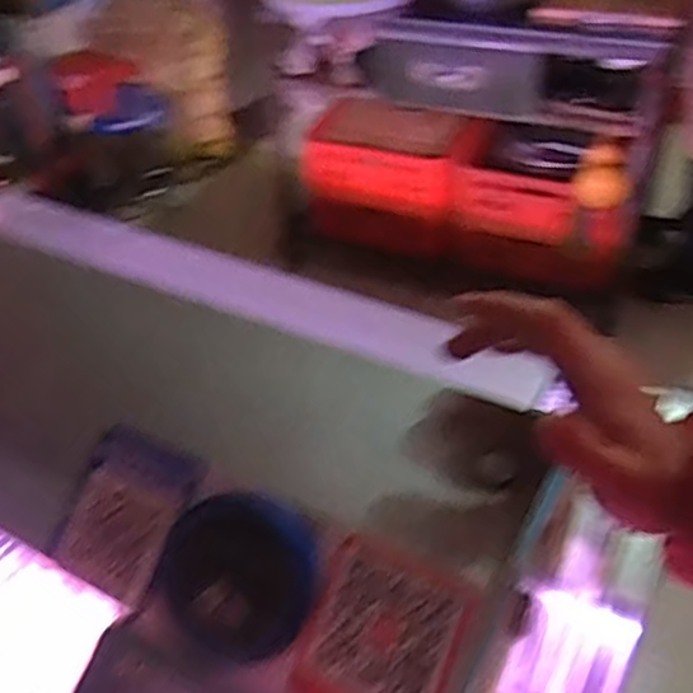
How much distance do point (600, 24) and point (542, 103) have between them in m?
0.210

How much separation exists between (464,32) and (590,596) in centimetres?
144.4

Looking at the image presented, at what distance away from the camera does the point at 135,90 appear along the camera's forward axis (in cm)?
262.2

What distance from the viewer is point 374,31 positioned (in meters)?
1.999

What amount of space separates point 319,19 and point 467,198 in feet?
1.968

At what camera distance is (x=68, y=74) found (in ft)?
7.982

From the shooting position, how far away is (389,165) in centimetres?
218.8

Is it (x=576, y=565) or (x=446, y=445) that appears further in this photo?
(x=576, y=565)

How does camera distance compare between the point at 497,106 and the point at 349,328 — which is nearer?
the point at 349,328

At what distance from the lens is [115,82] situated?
2.571m

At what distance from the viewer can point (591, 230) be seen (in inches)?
80.99

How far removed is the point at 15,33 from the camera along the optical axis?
95.54 inches

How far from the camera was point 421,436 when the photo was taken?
0.460m

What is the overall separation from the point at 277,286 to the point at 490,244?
1.225m

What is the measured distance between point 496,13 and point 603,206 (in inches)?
20.26

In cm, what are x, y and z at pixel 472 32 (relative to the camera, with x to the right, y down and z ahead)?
(28.8, -72.1, 184.3)

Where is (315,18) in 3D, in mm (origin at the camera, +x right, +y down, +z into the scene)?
(-78, -841, 2044)

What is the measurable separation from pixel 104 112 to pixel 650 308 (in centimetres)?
176.6

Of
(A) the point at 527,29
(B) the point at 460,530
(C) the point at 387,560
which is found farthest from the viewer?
(A) the point at 527,29

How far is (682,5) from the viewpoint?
1942 mm

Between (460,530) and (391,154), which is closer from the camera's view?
(460,530)

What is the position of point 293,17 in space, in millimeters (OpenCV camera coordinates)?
(-140, -865, 2091)

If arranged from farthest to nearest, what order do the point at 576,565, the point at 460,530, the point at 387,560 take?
the point at 576,565
the point at 460,530
the point at 387,560
